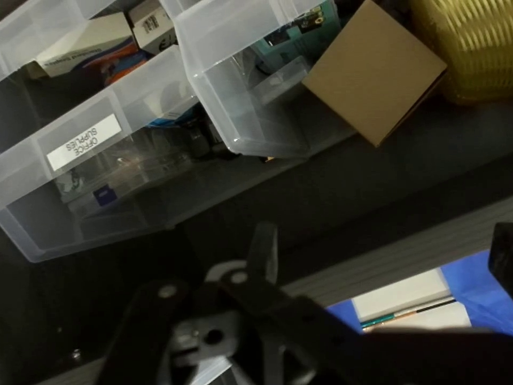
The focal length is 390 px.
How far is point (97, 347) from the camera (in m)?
0.418
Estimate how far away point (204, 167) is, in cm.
62.4
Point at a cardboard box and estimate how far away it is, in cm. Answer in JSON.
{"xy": [377, 72], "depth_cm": 37.4}
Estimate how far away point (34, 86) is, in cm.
49.8
